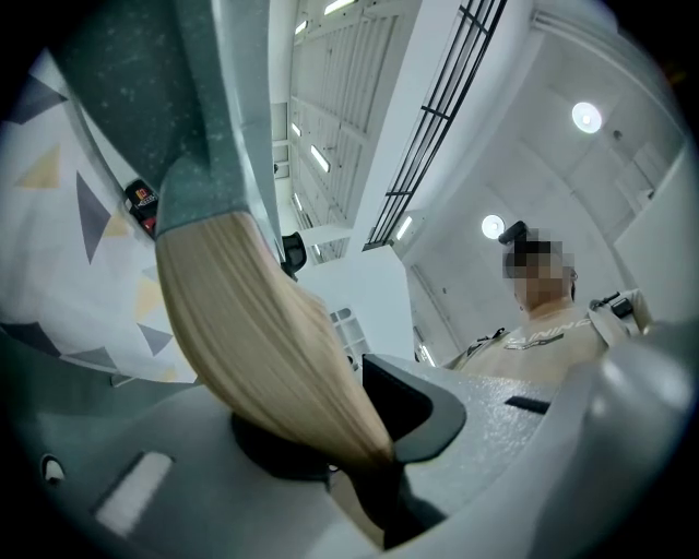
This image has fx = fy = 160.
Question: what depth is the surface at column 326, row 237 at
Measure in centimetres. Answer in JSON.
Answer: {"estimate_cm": 280.6}

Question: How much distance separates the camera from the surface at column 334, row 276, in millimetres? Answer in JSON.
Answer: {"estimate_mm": 3152}

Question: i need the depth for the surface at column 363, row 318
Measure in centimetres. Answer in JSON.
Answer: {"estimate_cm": 286.9}

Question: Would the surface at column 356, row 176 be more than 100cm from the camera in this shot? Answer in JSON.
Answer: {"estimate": true}

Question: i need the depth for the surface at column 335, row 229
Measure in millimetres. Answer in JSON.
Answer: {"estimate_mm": 2892}

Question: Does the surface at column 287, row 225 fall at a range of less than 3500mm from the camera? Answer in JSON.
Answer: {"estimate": false}

